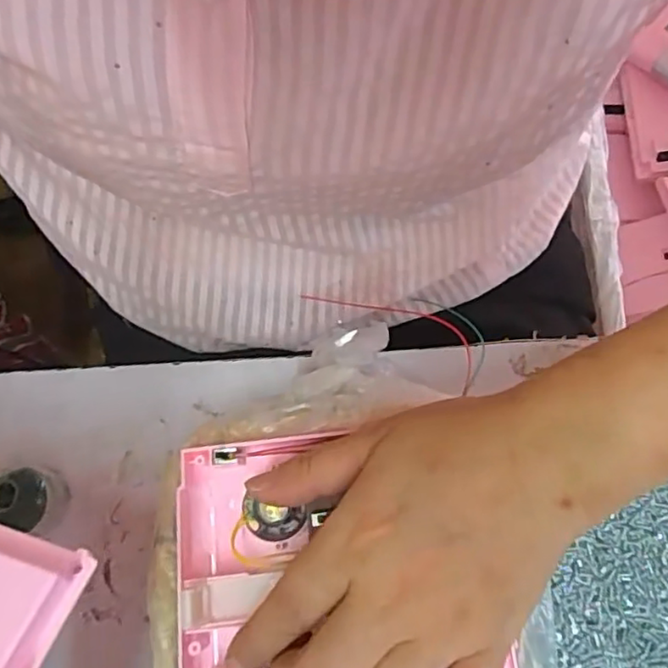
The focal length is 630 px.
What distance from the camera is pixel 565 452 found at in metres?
0.216

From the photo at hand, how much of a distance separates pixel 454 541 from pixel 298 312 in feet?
0.601

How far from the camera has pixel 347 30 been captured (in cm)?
19.8

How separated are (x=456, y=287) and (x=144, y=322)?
0.184 metres

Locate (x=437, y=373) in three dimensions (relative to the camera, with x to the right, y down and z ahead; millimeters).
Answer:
(53, 19, 304)

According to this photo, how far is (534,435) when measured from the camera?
21.8cm

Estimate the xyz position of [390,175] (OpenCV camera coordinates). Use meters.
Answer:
(0.024, -0.065, 0.253)

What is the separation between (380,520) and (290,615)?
5.1 centimetres

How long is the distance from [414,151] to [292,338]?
15.6 centimetres

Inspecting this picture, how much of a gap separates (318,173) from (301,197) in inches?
1.50

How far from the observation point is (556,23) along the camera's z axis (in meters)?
0.187

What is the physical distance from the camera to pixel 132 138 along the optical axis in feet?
0.777

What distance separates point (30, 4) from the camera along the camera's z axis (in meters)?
0.202

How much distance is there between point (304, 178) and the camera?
249 mm

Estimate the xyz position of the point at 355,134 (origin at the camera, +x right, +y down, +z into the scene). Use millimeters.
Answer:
(9, -73, 228)

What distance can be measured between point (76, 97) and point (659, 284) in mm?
686

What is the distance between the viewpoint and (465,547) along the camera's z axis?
0.211 meters

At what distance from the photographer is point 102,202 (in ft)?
1.139
